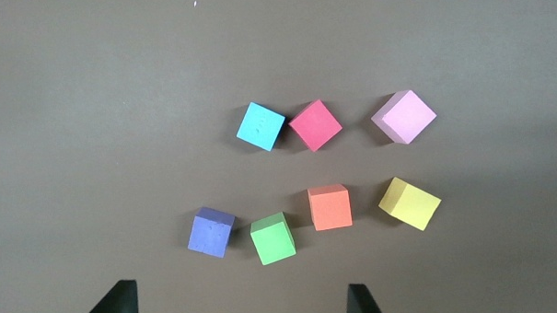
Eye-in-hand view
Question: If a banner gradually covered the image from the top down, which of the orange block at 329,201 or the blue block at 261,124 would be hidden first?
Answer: the blue block

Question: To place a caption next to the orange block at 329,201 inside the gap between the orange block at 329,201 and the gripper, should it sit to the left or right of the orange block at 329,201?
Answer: left

